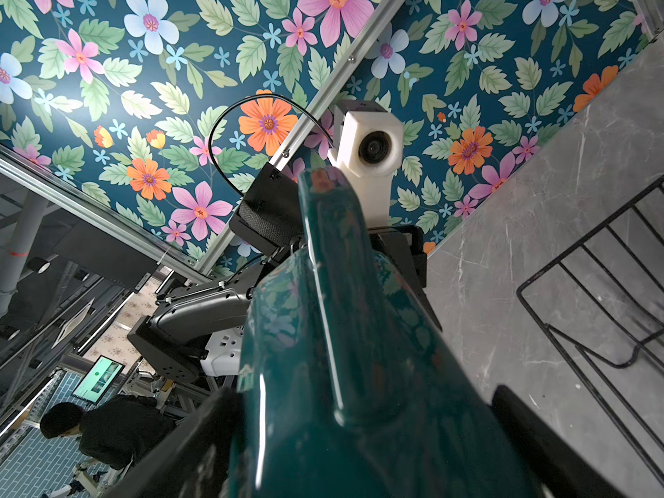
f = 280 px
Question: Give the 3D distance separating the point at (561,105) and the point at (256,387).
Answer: 76.4 centimetres

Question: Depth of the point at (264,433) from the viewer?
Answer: 6.9 centimetres

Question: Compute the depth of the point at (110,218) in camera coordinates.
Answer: 69.8 centimetres

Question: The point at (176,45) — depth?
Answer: 54.2 centimetres

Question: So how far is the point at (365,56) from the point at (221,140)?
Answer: 33.7 centimetres

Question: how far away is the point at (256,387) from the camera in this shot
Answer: 7.8 centimetres

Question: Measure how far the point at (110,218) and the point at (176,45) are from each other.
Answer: 39.1 centimetres

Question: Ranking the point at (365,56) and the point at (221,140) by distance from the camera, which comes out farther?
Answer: the point at (221,140)

